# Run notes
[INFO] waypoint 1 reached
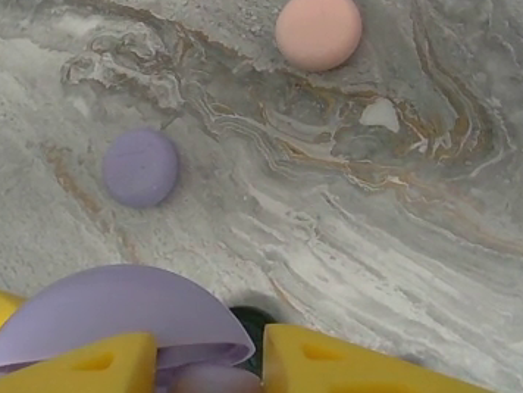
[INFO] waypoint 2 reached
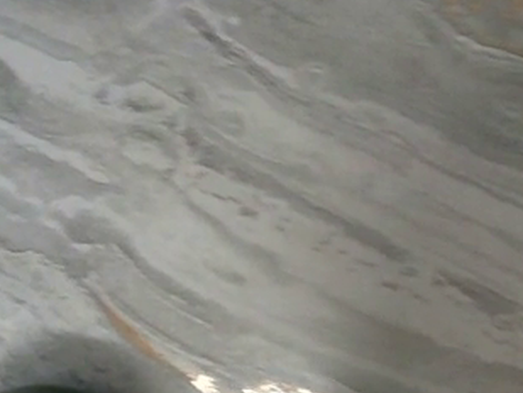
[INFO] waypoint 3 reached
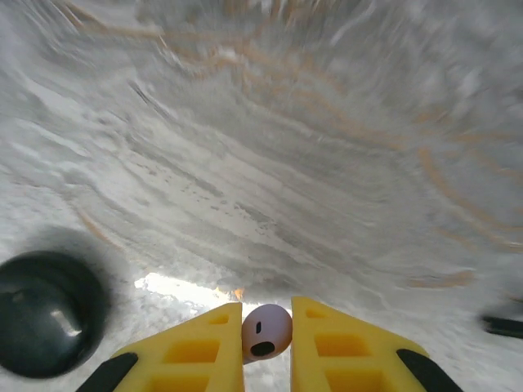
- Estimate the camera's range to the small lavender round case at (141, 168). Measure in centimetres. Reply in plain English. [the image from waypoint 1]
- Along the camera's viewing axis, the small lavender round case at (141, 168) is 34.0 centimeters out.
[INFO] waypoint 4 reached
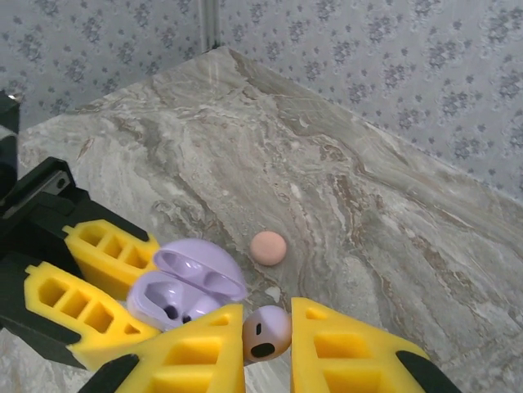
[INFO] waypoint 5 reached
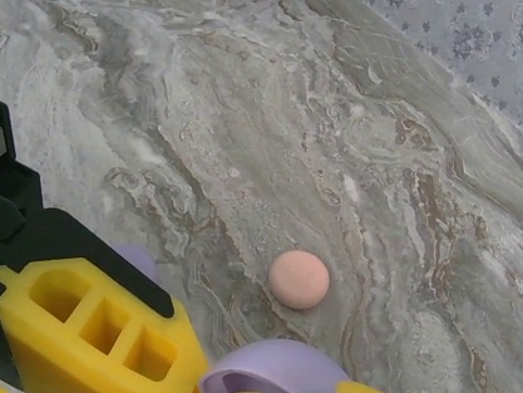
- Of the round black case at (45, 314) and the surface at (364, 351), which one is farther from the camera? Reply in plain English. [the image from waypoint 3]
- Between the surface at (364, 351) and the round black case at (45, 314), the more distant from the lens is the round black case at (45, 314).
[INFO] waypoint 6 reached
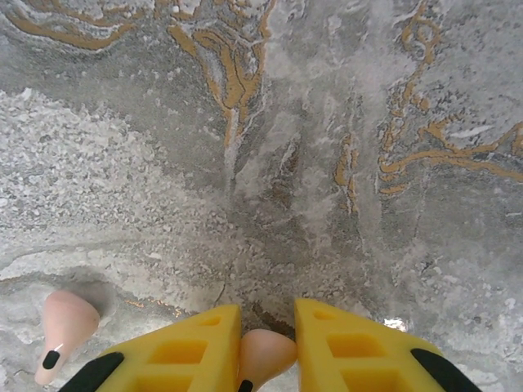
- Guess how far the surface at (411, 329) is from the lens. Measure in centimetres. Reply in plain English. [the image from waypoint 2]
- From where the picture was taken, the surface at (411, 329) is about 10.9 centimeters away.
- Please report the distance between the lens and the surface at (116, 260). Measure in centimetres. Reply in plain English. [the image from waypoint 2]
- The photo places the surface at (116, 260) at a depth of 12.9 centimeters.
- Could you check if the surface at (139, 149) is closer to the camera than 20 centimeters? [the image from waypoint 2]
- yes
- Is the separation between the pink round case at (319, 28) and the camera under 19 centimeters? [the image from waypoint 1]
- no
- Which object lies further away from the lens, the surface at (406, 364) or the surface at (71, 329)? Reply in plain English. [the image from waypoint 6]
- Ranking the surface at (406, 364) and the surface at (71, 329) by depth, the farther comes out as the surface at (71, 329).
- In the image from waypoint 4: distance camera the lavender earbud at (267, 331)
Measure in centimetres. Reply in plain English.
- The lavender earbud at (267, 331) is at a depth of 8.2 centimeters.
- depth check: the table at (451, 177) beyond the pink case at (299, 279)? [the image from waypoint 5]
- yes
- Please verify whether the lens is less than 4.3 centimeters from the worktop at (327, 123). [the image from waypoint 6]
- no
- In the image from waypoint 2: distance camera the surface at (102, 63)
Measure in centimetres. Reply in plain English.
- The surface at (102, 63) is at a depth of 12.6 centimeters.
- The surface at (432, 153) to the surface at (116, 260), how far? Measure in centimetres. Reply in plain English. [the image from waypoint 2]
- The straight-line distance between the surface at (432, 153) and the surface at (116, 260) is 6.3 centimeters.
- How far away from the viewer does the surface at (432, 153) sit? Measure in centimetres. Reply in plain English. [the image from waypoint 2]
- In camera coordinates, the surface at (432, 153) has a depth of 10.5 centimeters.
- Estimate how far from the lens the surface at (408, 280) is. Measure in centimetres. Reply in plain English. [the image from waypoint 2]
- The range from the camera to the surface at (408, 280) is 10.8 centimeters.
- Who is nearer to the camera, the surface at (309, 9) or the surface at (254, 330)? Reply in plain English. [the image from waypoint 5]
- Looking at the surface at (309, 9) and the surface at (254, 330), the camera sits closer to the surface at (254, 330).
